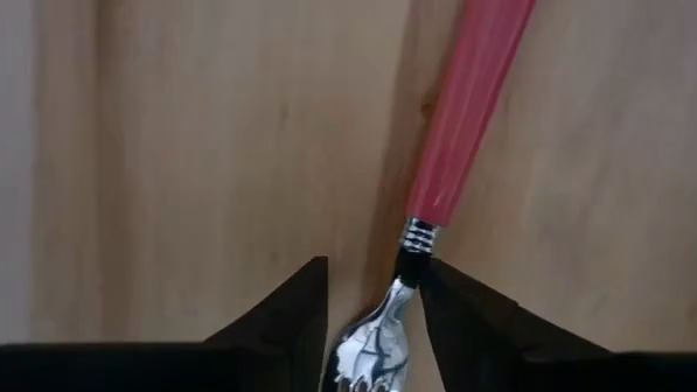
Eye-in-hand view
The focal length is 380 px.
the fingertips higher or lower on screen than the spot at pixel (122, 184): lower
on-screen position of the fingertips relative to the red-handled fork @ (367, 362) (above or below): above
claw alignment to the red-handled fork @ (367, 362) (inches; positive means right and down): [0, 1]
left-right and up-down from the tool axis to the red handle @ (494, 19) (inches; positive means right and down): [1, -3]
